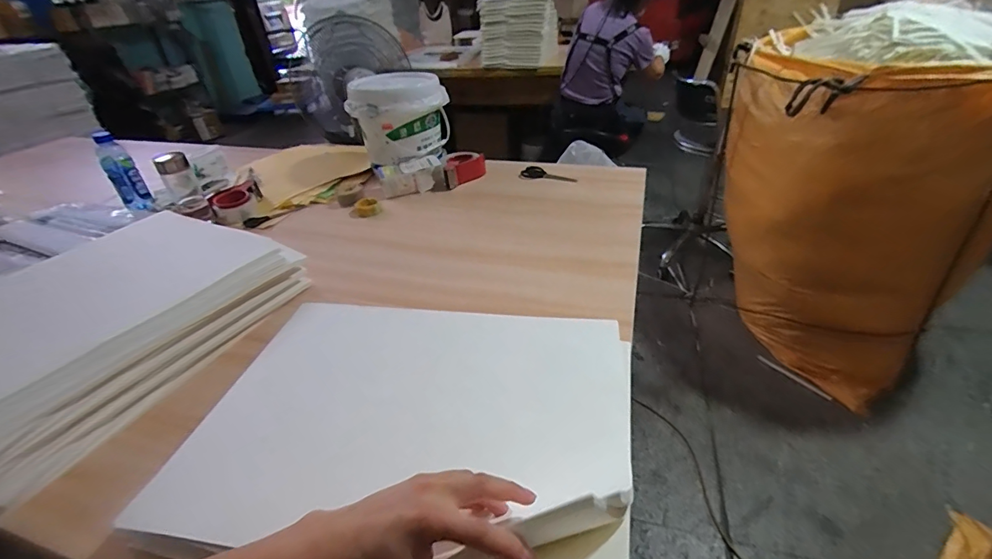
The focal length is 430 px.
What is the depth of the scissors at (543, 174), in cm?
124.3
